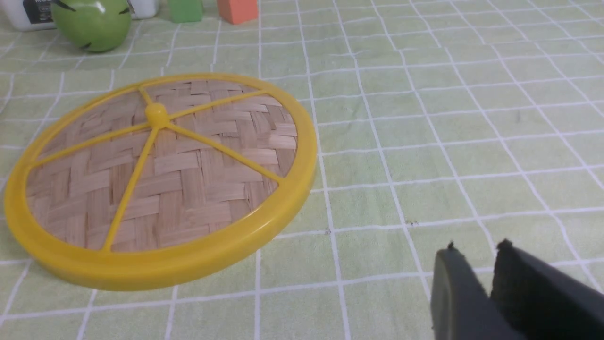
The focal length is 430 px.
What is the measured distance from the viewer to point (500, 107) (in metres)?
0.37

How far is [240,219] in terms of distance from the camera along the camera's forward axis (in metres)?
0.26

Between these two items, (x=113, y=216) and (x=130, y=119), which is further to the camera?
(x=130, y=119)

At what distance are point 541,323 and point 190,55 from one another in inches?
17.11

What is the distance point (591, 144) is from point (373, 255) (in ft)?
0.67

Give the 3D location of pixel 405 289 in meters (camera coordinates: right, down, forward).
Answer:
(0.060, 0.067, 0.247)

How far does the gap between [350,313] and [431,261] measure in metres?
0.06

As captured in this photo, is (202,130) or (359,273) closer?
(359,273)

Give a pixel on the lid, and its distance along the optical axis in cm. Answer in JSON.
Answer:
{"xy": [161, 174], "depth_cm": 28.0}

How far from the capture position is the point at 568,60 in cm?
42.0

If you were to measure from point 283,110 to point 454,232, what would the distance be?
15.9 cm

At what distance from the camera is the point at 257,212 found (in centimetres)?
26.7

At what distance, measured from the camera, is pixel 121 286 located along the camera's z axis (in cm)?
24.9

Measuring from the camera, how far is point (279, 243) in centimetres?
27.5

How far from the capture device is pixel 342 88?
40.2cm

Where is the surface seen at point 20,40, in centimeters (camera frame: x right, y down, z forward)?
(-33.2, -15.7, 50.5)

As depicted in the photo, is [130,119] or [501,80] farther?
[501,80]

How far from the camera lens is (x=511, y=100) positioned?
1.234 feet
